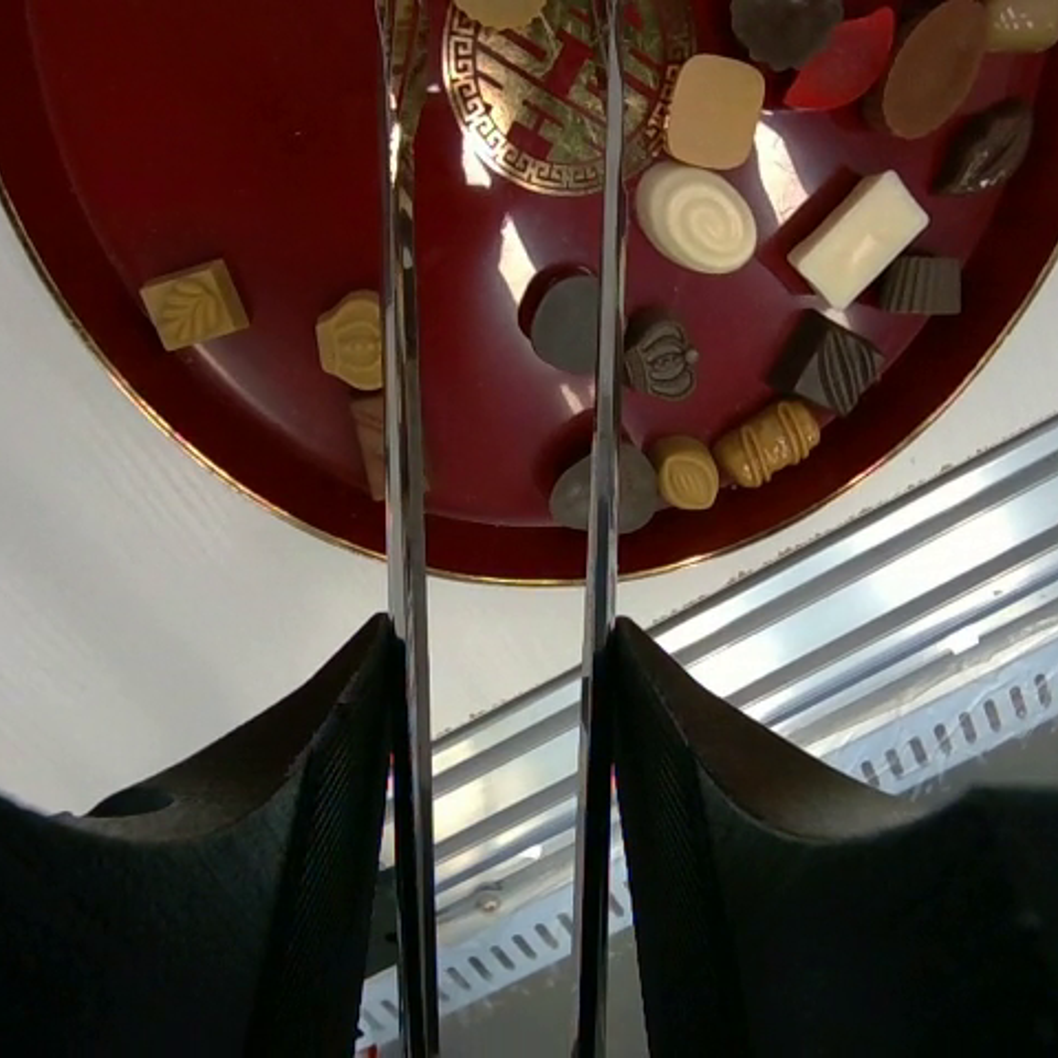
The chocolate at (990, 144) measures 20 mm across.
